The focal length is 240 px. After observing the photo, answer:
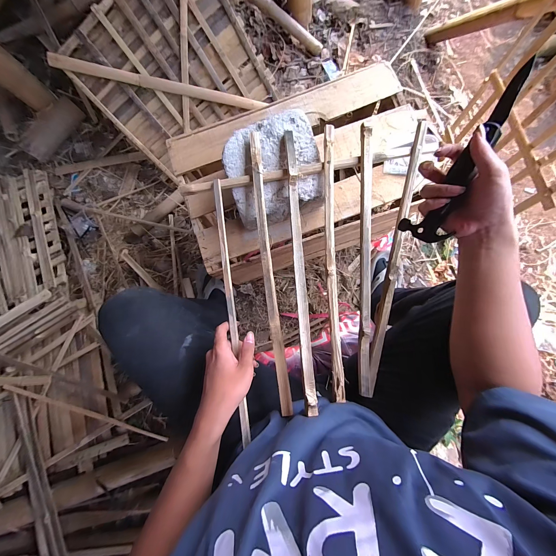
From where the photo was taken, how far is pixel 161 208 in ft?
3.059

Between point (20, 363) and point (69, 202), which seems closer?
point (20, 363)

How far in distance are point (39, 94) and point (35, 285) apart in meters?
0.720

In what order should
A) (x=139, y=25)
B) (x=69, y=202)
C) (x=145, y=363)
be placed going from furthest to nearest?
(x=69, y=202)
(x=139, y=25)
(x=145, y=363)

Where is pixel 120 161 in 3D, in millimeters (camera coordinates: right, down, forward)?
(-651, -482, 971)

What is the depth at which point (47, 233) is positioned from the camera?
91.1 centimetres

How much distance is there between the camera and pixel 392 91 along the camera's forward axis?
56.5 centimetres

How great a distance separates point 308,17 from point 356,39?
218 mm

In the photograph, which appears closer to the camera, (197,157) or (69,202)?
(197,157)

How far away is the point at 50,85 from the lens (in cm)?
98.7

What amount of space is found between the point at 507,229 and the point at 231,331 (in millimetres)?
412

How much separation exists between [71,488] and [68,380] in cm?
31.8

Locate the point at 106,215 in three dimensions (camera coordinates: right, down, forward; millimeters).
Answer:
(-680, -247, 935)

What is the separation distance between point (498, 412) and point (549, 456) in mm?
67

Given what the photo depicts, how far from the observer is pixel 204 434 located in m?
0.307

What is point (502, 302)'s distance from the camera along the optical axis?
30.6cm

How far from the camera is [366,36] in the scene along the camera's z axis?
38.99 inches

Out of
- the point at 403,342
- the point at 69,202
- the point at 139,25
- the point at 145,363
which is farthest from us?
the point at 69,202

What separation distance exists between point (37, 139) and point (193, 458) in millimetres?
1320

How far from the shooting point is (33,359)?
0.765m

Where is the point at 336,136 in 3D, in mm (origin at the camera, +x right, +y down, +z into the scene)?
(141, -341, 567)

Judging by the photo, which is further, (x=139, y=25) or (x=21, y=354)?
(x=21, y=354)

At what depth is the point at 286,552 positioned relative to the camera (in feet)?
0.582
